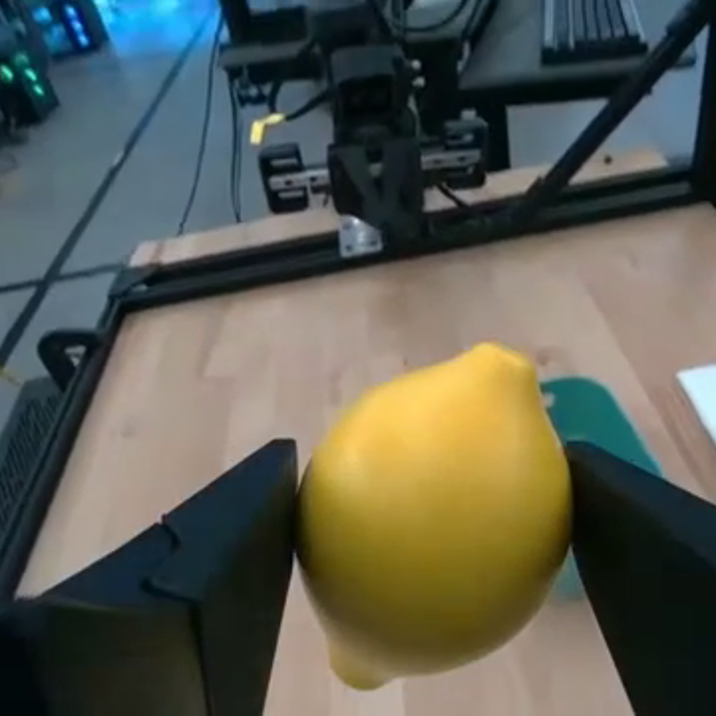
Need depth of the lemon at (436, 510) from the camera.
approximately 8.3 cm
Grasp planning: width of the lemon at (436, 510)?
approximately 4.2 cm
